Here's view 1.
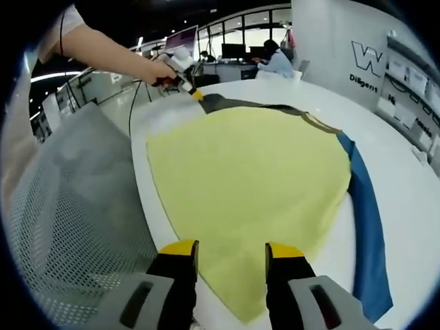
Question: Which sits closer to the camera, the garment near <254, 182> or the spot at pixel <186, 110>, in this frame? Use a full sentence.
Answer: Depth-wise, of the garment near <254, 182> and the spot at pixel <186, 110>, the nearer is the garment near <254, 182>.

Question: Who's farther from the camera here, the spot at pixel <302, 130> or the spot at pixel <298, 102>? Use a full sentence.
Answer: Between the spot at pixel <302, 130> and the spot at pixel <298, 102>, the object deeper in the scene is the spot at pixel <298, 102>.

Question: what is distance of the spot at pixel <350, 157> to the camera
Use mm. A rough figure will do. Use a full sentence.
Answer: The z-distance from the camera to the spot at pixel <350, 157> is 218 mm.

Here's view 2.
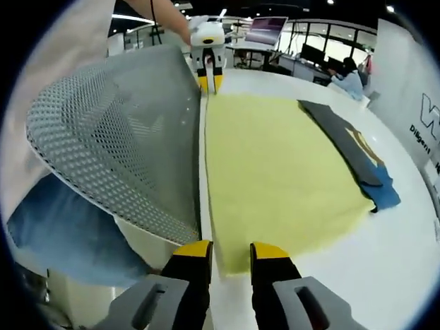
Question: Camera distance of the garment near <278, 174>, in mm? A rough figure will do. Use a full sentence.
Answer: The garment near <278, 174> lies at roughly 184 mm from the camera.

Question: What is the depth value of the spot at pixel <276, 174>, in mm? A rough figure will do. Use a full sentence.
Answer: The camera is separated from the spot at pixel <276, 174> by 183 mm.

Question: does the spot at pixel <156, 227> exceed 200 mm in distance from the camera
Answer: No.

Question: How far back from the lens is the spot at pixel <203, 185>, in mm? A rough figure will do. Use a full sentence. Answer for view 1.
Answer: The estimated depth of the spot at pixel <203, 185> from the camera is 211 mm.

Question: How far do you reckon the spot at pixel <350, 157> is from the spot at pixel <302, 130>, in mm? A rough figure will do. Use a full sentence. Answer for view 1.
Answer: The distance separating the spot at pixel <350, 157> and the spot at pixel <302, 130> is roughly 129 mm.

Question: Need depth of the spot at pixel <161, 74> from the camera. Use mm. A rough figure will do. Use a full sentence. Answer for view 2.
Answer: In camera coordinates, the spot at pixel <161, 74> has a depth of 202 mm.

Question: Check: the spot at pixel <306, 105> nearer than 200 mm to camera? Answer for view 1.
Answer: No.

